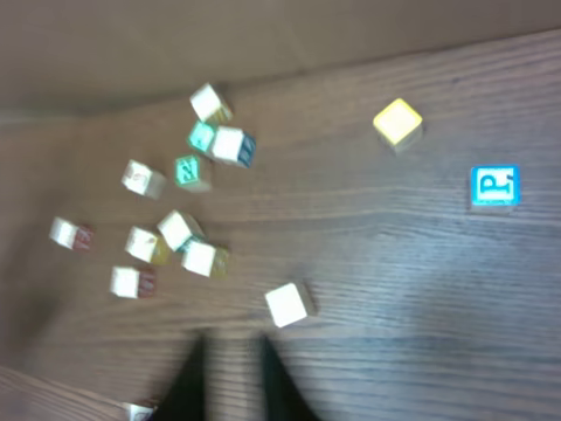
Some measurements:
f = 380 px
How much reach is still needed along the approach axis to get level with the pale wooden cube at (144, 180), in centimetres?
34.0 centimetres
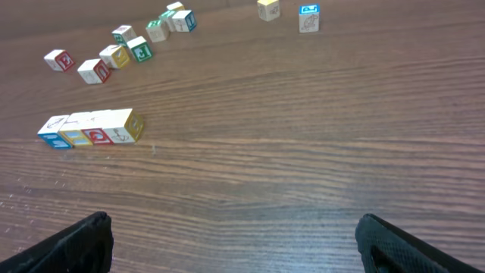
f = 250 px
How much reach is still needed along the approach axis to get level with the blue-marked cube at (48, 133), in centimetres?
19.8 centimetres
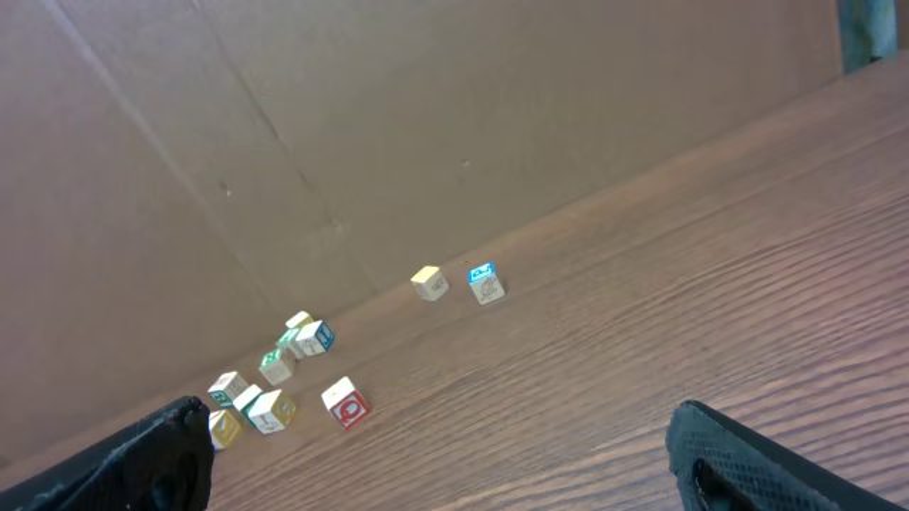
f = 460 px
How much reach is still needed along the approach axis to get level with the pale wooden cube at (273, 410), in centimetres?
28.5 centimetres
